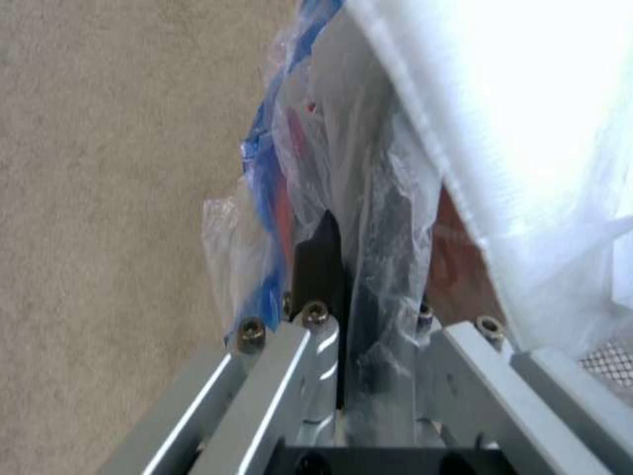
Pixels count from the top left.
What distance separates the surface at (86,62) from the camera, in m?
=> Looks like 0.356m.
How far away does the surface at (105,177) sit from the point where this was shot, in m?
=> It's 0.365m away.
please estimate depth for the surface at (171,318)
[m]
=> Roughly 0.393m from the viewpoint.
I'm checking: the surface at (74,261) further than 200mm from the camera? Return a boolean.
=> True
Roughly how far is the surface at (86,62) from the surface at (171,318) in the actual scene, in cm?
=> ~23.9cm
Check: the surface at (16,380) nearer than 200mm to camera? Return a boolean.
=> False
